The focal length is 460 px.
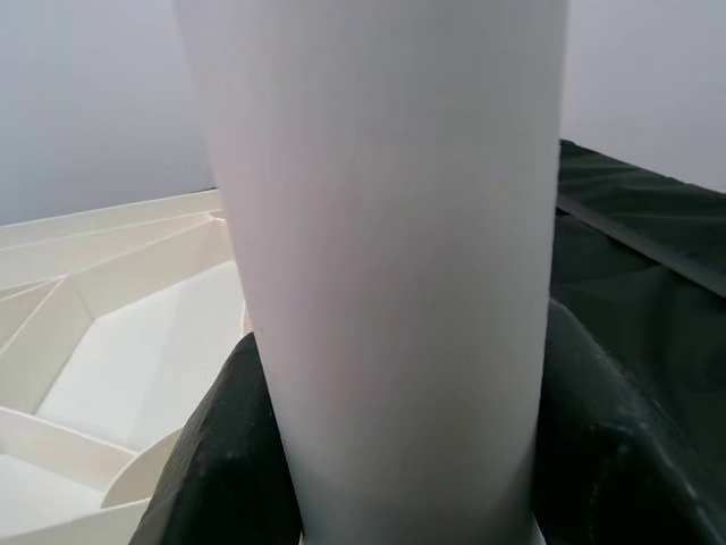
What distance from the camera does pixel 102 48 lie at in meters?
0.412

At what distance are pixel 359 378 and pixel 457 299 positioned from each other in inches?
0.58

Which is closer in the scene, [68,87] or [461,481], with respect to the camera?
[461,481]

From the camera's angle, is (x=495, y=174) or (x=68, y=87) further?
(x=68, y=87)

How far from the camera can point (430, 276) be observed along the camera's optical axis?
52 mm

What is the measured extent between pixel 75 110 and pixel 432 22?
0.488 meters

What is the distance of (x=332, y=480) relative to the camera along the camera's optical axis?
0.195 feet

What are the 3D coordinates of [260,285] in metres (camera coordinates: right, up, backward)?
(-0.012, -0.002, -0.056)

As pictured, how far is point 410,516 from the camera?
0.193 ft

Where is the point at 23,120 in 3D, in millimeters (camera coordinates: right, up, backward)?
(-317, 137, -428)

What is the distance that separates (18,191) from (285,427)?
1.713 ft

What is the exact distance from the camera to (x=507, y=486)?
6.0cm

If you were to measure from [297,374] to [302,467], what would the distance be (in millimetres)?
15

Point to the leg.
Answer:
(387, 273)

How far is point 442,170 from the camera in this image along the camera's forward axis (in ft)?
0.167

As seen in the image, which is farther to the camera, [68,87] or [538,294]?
[68,87]

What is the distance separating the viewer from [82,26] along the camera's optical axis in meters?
0.404

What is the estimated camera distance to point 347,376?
0.054 metres
